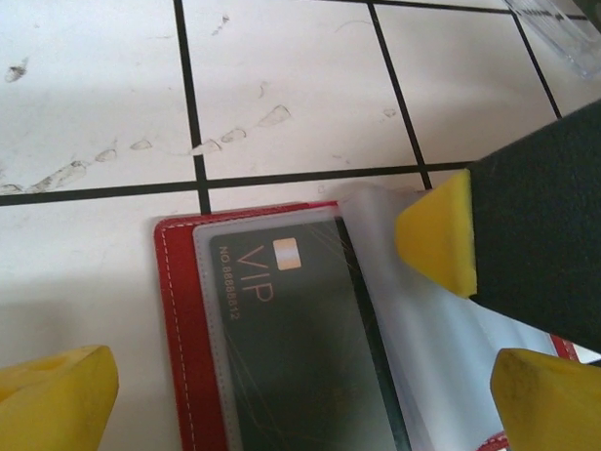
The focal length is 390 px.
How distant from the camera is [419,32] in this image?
0.684 ft

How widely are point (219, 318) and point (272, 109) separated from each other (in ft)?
0.299

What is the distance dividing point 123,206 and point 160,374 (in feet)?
0.196

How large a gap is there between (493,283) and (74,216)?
133 millimetres

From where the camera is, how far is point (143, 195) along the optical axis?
141mm

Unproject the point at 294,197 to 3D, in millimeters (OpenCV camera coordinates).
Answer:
(-3, -11, 157)

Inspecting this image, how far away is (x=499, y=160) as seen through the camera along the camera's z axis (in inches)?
3.70

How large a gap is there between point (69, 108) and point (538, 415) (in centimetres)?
17.2

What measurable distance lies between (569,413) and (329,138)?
0.426 ft

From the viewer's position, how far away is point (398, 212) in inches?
6.10

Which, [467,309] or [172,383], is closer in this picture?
[172,383]

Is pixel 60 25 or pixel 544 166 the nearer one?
pixel 544 166

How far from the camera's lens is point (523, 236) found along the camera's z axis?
0.091 meters

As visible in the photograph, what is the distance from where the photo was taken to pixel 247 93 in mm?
167

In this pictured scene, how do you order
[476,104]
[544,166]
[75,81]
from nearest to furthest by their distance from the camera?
[544,166], [75,81], [476,104]

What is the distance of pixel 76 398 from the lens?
7.9 centimetres

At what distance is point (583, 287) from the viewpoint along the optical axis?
8.3cm

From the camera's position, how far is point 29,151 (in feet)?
0.444

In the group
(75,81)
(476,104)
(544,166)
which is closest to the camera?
(544,166)

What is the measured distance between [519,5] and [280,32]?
0.164 m

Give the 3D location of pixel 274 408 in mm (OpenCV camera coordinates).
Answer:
(-8, 60, 125)

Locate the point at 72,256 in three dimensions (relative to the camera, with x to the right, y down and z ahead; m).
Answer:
(-0.076, 0.010, 0.128)

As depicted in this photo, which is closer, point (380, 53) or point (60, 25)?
point (60, 25)
